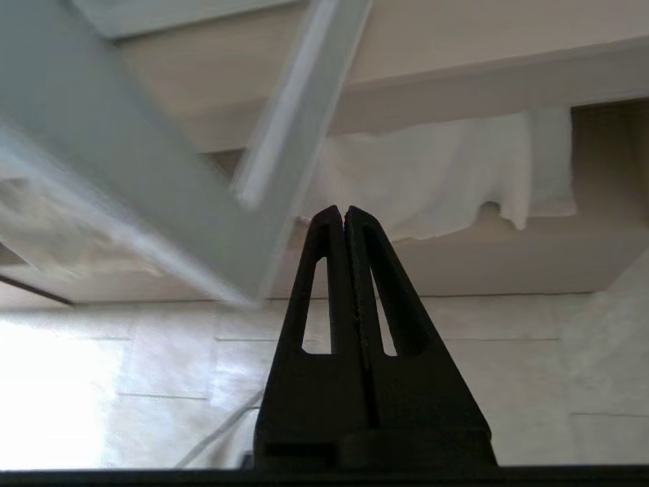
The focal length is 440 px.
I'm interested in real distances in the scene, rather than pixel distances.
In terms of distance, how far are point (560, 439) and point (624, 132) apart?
726 millimetres

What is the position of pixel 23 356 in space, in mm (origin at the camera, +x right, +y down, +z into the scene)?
(-1130, 425, 1585)

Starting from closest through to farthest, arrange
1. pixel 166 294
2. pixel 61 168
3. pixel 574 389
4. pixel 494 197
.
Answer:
pixel 61 168, pixel 494 197, pixel 574 389, pixel 166 294

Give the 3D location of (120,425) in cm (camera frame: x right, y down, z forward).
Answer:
(-66.9, 59.5, 139.9)

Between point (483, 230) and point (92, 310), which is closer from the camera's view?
point (483, 230)

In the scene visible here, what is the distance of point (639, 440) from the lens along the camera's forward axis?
3.400ft

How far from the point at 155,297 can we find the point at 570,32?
4.426 ft

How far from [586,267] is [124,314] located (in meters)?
1.420

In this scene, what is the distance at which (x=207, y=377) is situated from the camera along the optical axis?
4.494 ft

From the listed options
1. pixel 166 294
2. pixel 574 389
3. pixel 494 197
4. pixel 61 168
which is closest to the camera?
pixel 61 168

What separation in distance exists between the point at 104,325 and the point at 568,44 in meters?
1.585

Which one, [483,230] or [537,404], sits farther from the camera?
[537,404]

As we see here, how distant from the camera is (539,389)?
1122mm

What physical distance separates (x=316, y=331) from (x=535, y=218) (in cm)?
63.7

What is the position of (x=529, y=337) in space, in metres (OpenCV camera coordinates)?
(0.539, 0.246, 1.167)

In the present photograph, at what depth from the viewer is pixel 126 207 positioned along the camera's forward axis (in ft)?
0.754

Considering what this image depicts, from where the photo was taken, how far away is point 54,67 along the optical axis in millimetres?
187

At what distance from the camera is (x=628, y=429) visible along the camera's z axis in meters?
1.049

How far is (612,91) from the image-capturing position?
49.3 centimetres

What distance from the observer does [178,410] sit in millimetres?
1362

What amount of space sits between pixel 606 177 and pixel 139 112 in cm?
91.0

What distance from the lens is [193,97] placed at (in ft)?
1.768

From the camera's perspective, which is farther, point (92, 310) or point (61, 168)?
point (92, 310)
